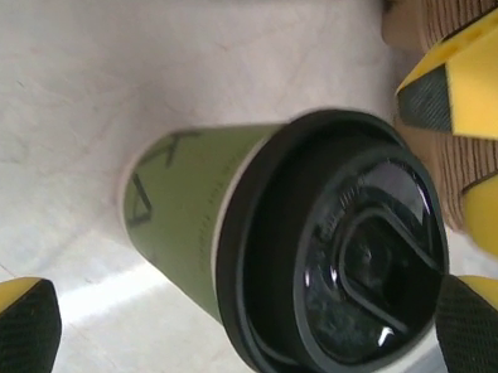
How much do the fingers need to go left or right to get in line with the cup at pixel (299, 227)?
right 1.4 cm
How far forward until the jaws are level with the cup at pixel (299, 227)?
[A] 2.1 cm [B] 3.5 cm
[B]
